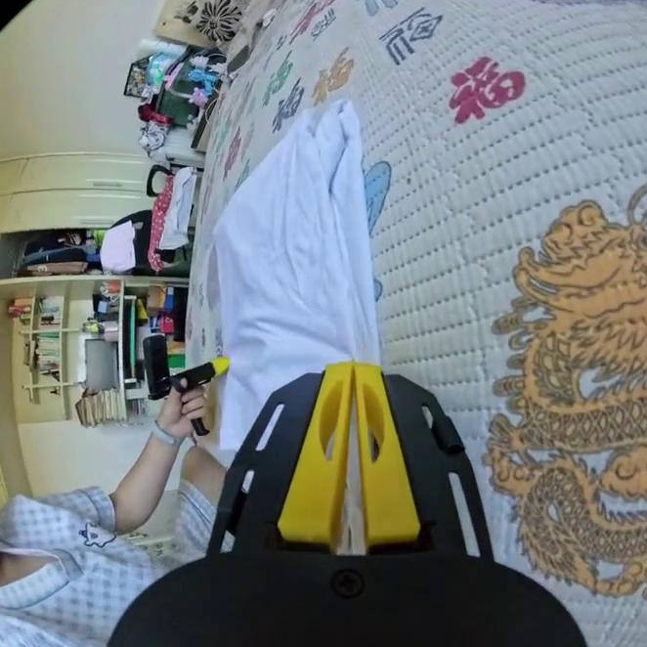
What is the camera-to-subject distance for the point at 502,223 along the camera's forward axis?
99 mm

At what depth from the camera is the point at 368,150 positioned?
0.17m

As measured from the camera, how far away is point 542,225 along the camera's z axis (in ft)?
0.28

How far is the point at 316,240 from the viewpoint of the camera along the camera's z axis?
21.5 cm

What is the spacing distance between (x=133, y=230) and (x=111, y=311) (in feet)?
2.92

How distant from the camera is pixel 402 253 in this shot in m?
0.15

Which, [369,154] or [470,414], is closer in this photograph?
[470,414]

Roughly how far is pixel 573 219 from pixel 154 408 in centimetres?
258.2

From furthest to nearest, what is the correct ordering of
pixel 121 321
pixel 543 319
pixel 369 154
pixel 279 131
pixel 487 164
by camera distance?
pixel 121 321, pixel 279 131, pixel 369 154, pixel 487 164, pixel 543 319

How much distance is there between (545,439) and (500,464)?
0.077 feet

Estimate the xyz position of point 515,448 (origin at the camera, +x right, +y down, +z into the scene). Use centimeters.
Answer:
(7.8, 4.8, 8.6)

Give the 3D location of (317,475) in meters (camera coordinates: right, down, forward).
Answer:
(-0.002, 0.041, 0.067)

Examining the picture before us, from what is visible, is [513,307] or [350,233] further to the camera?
[350,233]

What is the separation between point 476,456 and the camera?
3.94 inches

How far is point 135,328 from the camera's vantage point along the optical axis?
214.5cm

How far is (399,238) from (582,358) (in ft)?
0.36

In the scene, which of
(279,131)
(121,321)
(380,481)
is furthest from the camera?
(121,321)

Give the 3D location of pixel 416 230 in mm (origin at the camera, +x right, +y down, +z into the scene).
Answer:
(48, -51, 139)

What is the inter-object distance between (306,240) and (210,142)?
1.19 m

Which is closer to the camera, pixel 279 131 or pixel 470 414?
pixel 470 414

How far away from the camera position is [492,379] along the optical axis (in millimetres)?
99

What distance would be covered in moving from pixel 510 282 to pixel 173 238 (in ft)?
5.20

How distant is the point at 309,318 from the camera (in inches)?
8.45
